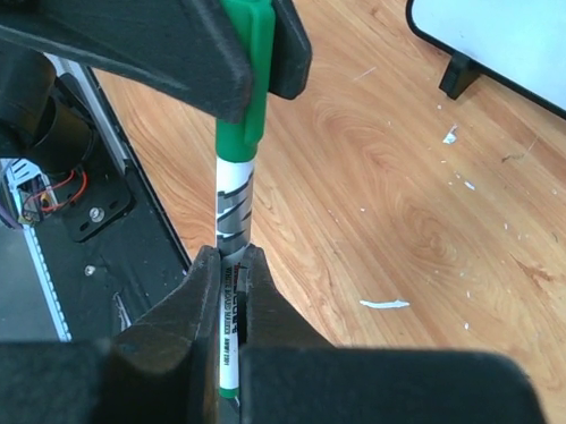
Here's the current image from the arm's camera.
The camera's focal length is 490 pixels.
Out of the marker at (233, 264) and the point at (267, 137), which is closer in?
The closer one is the marker at (233, 264).
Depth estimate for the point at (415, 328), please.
Roughly 34.1 centimeters.
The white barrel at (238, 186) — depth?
I'd say 12.8 centimeters.
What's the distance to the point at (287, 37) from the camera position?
11.0 centimeters or so.
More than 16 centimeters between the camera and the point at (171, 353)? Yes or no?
no
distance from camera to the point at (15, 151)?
The point at (15, 151) sits about 38.9 centimeters away.
